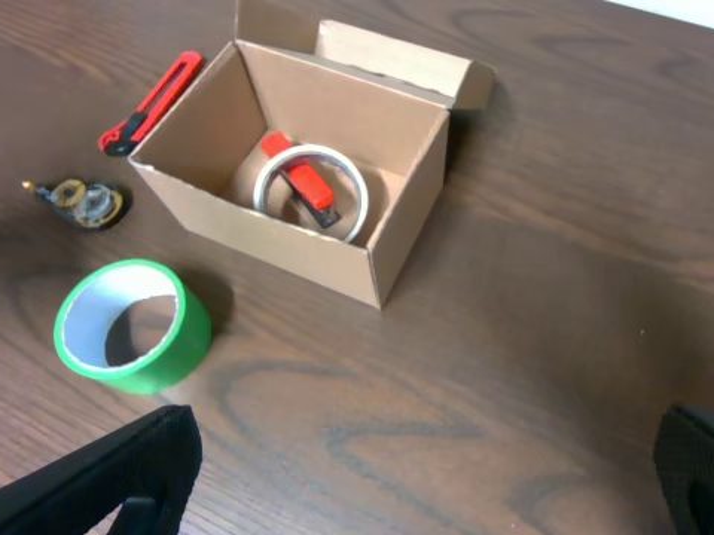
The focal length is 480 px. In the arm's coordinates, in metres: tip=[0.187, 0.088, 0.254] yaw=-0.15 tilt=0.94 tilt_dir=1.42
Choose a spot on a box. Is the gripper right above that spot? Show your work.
Box: pixel (314, 79)
Going straight down, the gripper lands at: (424, 506)
Offset right in the picture ≈ -0.091 m
Offset up in the picture ≈ 0.309 m
Picture right, in the arm's axes = (cos(yaw), sin(yaw)) = (cos(-0.15), sin(-0.15)) = (0.989, -0.149)
Picture up, in the arm's axes = (-sin(yaw), cos(yaw)) = (0.149, 0.989)
Move = offset right × picture right + offset up × picture up = -0.091 × (0.989, -0.149) + 0.309 × (0.149, 0.989) = (-0.044, 0.319) m
New position = tip + move = (0.187, 0.088) + (-0.044, 0.319) = (0.143, 0.407) m
Length of the move = √((-0.044)² + 0.319²) = 0.322 m
Lined up (within 0.02 m)? 0.322 ≥ 0.02, so no
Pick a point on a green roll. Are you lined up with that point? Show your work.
Green roll: pixel (133, 281)
Going straight down, the gripper lands at: (424, 506)
Offset right in the picture ≈ -0.226 m
Offset up in the picture ≈ 0.153 m
Picture right, in the arm's axes = (cos(yaw), sin(yaw)) = (cos(-0.15), sin(-0.15)) = (0.989, -0.149)
Picture up, in the arm's axes = (-sin(yaw), cos(yaw)) = (0.149, 0.989)
Move = offset right × picture right + offset up × picture up = -0.226 × (0.989, -0.149) + 0.153 × (0.149, 0.989) = (-0.201, 0.185) m
New position = tip + move = (0.187, 0.088) + (-0.201, 0.185) = (-0.014, 0.273) m
Length of the move = √((-0.201)² + 0.185²) = 0.273 m
Lined up (within 0.02 m)? 0.273 ≥ 0.02, so no
